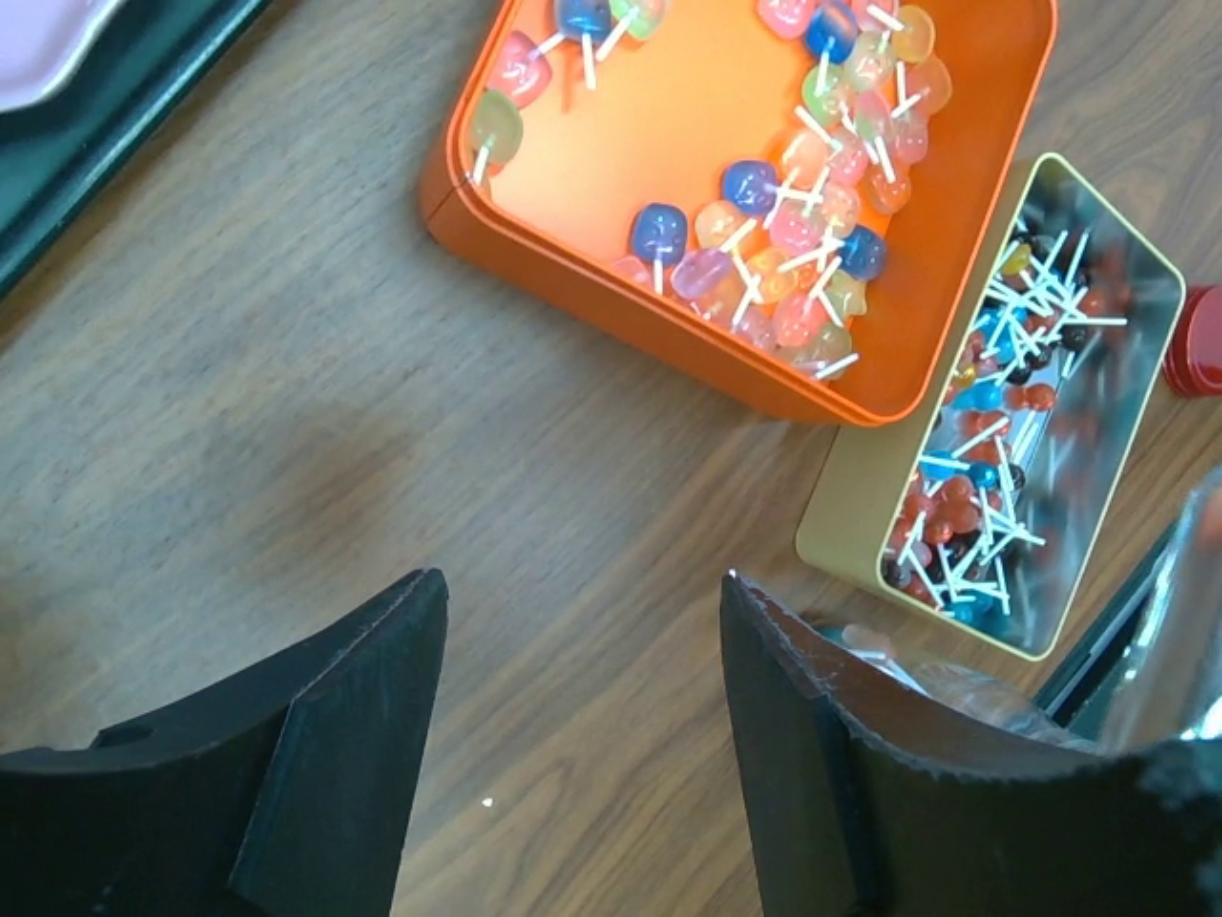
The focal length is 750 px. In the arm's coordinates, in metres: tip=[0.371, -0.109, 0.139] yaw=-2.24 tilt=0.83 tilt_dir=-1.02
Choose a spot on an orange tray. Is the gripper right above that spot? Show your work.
Orange tray: at (697, 100)
Going straight down, the gripper lands at: (467, 508)
Gap right in the image ≈ 0.086 m
Gap up in the image ≈ 0.154 m
Image right, in the arm's axes = (cos(yaw), sin(yaw)) = (cos(-2.24), sin(-2.24)) = (-0.620, -0.784)
Image up, in the arm's axes = (-sin(yaw), cos(yaw)) = (0.784, -0.620)
Move = gap right · image right + gap up · image up = 0.086 · (-0.620, -0.784) + 0.154 · (0.784, -0.620) = (0.067, -0.163) m
Target = tip + move = (0.371, -0.109) + (0.067, -0.163) = (0.438, -0.272) m
Length of the move = √(0.067² + (-0.163)²) = 0.176 m
Lined up (within 0.02 m)? 0.176 ≥ 0.02, so no
